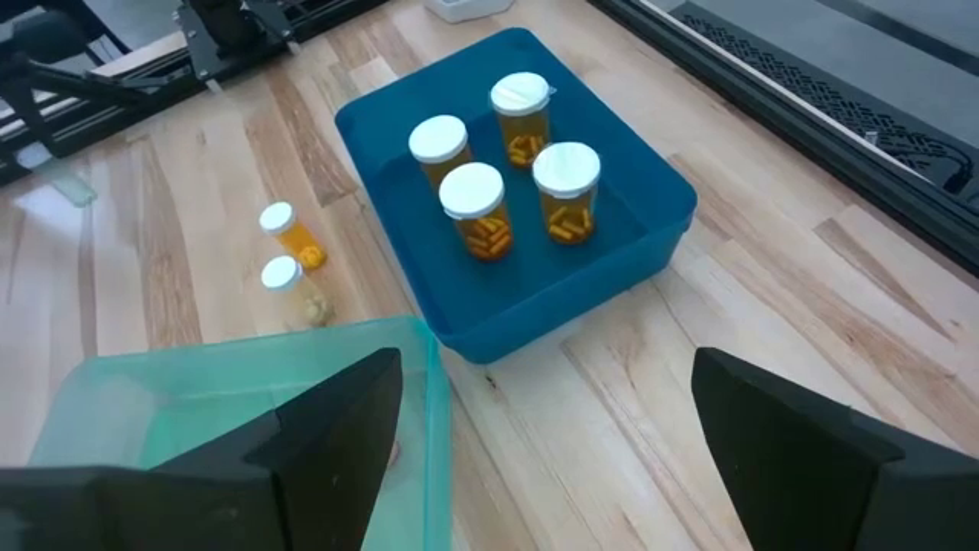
Q: If the medicine bottle seen at column 470, row 192 were laid flat and centered on top of the blue bin seen at column 474, row 300, would it overhang the edges?
A) no
B) yes
A: A
Q: Suppose the medicine bottle seen at column 470, row 192 and the blue bin seen at column 474, row 300 traded containers that were each made to measure. Which would end up not fitting, the blue bin seen at column 474, row 300 or the medicine bottle seen at column 470, row 192?
A) the blue bin
B) the medicine bottle
A: A
